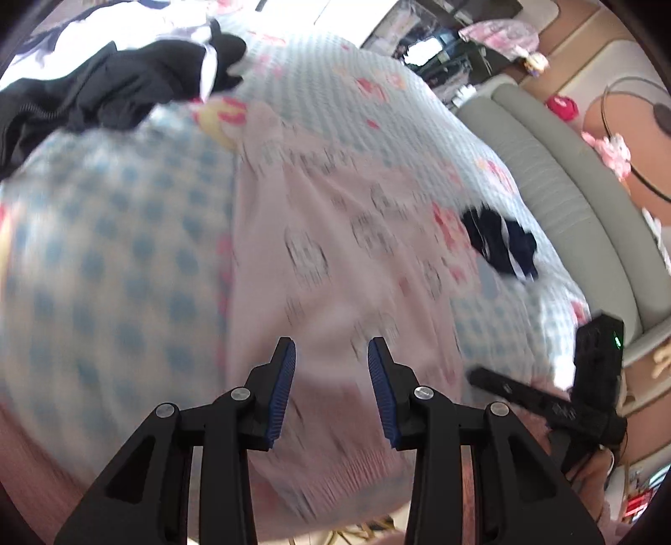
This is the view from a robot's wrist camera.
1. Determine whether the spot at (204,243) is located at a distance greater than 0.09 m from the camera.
Yes
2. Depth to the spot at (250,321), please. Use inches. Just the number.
5.7
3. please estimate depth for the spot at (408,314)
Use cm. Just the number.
20.3
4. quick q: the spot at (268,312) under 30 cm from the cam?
Yes
